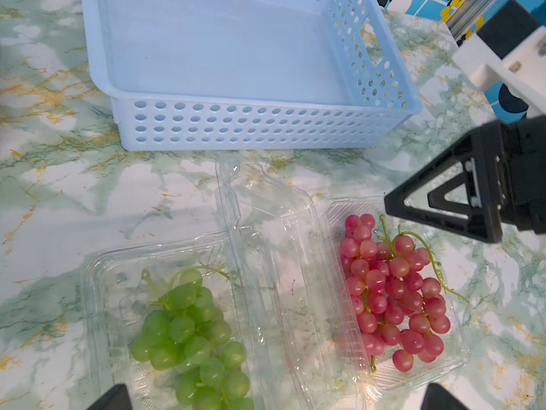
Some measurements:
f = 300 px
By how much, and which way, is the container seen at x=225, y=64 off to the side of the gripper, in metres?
0.055 metres to the left.

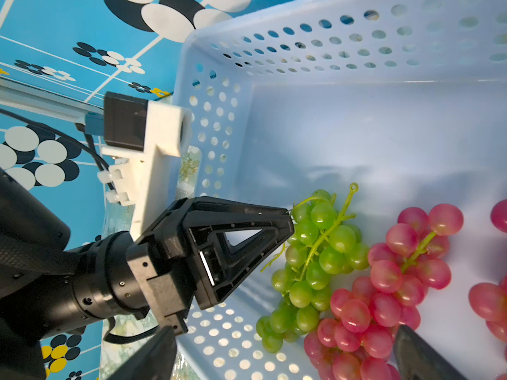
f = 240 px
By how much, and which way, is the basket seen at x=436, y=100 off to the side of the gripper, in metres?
0.106 metres to the right.

